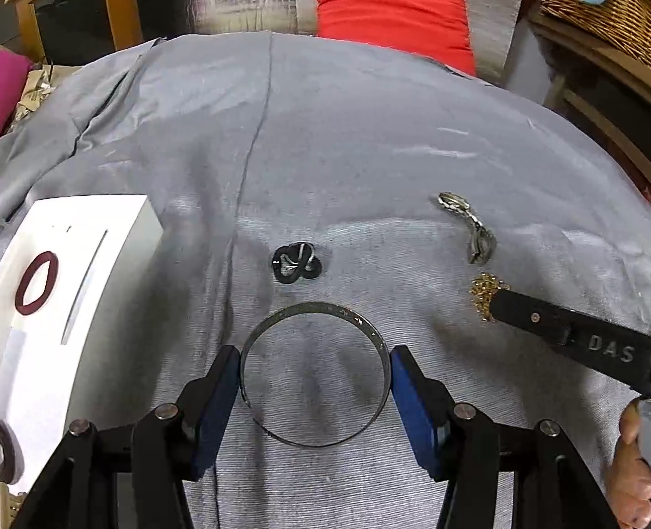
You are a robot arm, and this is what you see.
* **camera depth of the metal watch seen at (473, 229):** 23 cm.
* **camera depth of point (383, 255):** 22 cm.
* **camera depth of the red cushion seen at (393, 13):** 54 cm.
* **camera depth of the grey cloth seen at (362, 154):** 30 cm.
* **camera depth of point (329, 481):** 13 cm.
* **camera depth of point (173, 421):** 7 cm.
